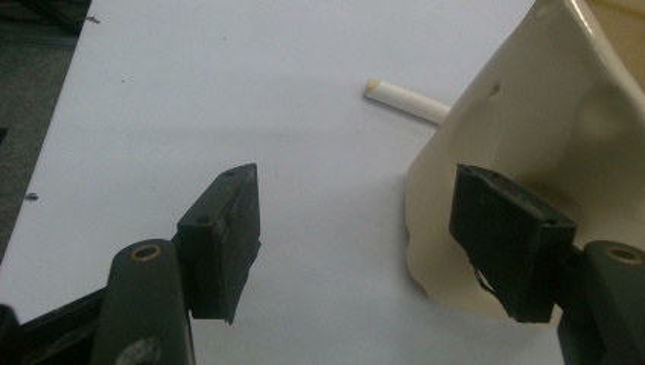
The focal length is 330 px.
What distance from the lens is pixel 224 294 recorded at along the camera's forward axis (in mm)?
72

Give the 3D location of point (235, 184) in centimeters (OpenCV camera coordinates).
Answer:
(-2.3, 0.1, 8.8)

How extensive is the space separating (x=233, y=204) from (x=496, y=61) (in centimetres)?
10.2

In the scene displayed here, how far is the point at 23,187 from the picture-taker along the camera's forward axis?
0.762 metres

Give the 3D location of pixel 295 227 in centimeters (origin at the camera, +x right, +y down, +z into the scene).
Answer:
(-1.3, 2.1, 15.7)

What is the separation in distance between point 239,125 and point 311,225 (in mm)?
70

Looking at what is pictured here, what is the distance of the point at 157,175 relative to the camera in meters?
0.155

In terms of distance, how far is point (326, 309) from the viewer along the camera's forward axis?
139 millimetres

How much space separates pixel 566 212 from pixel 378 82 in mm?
155

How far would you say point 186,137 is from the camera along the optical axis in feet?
0.559

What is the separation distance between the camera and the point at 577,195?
3.22 inches

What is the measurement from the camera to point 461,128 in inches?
4.81

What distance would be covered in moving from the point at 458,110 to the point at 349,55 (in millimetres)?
127

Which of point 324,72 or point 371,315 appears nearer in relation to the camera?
point 371,315

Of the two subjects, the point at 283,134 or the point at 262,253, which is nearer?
the point at 262,253

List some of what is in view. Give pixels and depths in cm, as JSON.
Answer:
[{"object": "cream cup", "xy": [548, 130], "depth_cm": 8.6}]

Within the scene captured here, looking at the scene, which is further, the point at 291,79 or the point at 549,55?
the point at 291,79

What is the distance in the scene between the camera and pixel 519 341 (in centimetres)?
15.0
